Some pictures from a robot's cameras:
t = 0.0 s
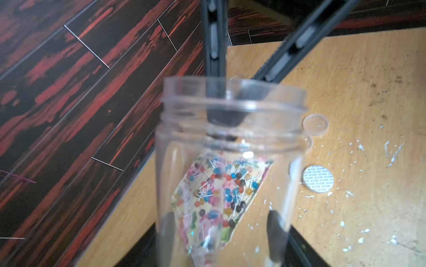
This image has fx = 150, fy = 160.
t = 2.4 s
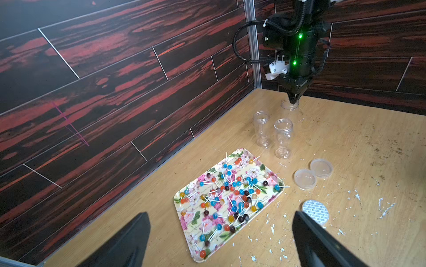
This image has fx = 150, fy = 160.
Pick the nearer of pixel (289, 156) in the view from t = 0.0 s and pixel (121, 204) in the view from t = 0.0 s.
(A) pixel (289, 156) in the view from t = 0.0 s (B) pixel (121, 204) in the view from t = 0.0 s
(A) pixel (289, 156) in the view from t = 0.0 s
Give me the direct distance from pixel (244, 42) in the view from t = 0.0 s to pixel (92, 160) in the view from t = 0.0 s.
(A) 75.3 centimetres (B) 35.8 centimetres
(A) 75.3 centimetres
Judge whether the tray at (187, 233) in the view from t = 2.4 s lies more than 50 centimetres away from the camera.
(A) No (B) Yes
(A) No
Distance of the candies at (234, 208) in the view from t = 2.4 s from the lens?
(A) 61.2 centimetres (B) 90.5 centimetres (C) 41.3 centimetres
(C) 41.3 centimetres
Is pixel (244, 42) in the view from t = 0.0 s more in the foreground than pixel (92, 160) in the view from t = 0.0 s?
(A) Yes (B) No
(B) No
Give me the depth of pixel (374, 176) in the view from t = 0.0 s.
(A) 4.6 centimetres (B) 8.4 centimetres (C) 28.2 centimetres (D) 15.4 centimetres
(C) 28.2 centimetres
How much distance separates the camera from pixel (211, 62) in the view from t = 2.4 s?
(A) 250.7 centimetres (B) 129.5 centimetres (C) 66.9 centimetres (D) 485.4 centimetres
(C) 66.9 centimetres
